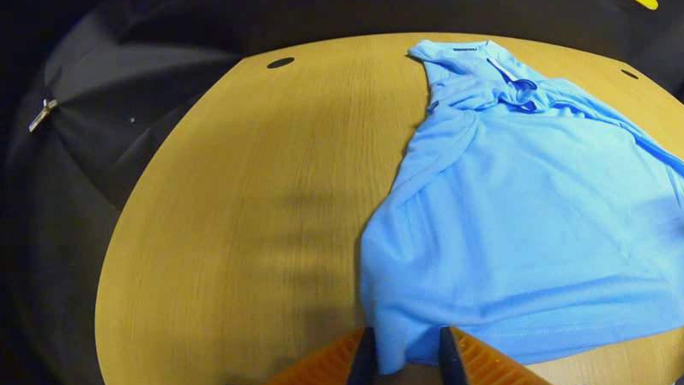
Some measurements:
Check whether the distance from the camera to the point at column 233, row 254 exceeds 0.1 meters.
yep
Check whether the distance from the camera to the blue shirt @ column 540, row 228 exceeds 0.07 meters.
yep
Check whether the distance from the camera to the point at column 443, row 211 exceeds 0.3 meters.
nope
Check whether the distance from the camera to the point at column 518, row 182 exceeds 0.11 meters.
yep
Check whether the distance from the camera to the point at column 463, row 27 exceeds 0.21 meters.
yep
